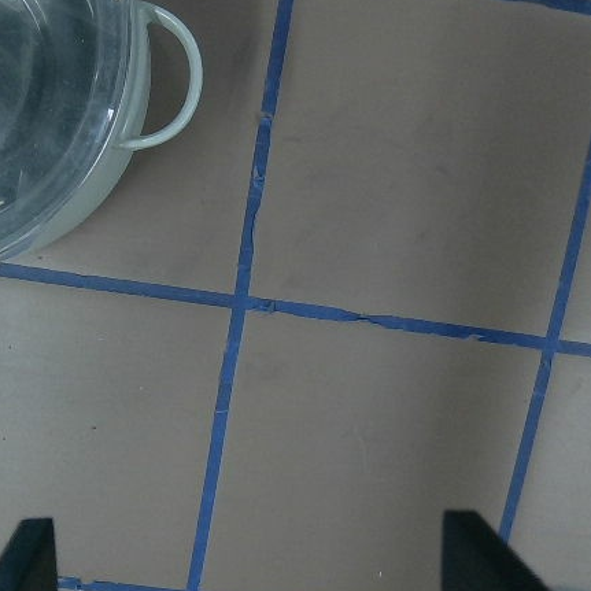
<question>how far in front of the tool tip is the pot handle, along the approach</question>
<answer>Approximately 0.172 m</answer>
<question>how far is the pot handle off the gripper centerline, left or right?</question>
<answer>0.033 m to the left</answer>
